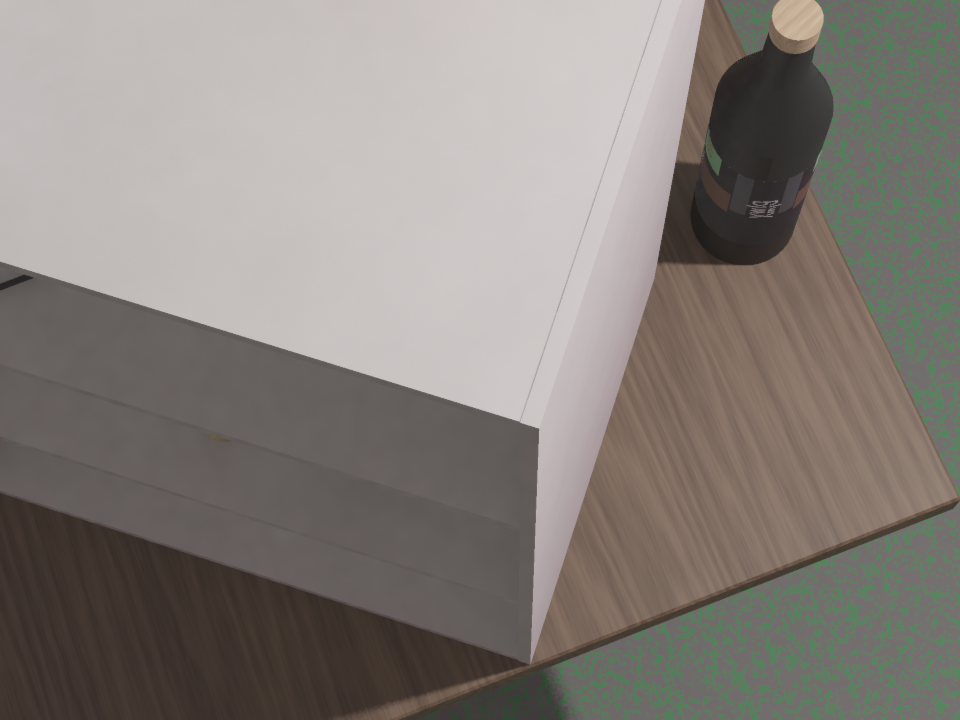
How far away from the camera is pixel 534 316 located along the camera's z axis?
2.781ft

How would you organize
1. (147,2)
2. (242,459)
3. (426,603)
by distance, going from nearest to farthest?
1. (147,2)
2. (242,459)
3. (426,603)

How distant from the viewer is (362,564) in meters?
1.37

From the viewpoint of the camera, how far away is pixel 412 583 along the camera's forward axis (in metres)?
1.37

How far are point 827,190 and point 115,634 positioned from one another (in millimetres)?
1077

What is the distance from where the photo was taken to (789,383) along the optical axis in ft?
4.65

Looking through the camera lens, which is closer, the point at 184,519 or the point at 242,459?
the point at 242,459

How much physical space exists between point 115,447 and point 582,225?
45.3 centimetres

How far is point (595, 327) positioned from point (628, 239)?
0.07 m

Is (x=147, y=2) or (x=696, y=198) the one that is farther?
(x=696, y=198)

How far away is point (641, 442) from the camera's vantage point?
4.612 ft

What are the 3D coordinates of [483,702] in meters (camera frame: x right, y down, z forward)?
(0.003, 0.340, 1.996)

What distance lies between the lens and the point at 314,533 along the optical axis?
3.915 feet

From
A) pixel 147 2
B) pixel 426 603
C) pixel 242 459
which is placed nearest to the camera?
pixel 147 2

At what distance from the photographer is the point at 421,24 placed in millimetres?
893

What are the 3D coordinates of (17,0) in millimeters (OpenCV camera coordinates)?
(-207, -161, 900)

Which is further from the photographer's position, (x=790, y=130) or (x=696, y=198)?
(x=696, y=198)

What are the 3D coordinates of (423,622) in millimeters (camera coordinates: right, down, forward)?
(-38, 177, 1359)

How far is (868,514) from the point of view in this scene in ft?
4.55

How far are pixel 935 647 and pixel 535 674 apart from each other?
40.0 cm

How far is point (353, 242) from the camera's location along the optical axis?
860mm

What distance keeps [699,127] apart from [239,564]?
46.4cm

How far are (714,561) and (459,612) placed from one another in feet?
0.58
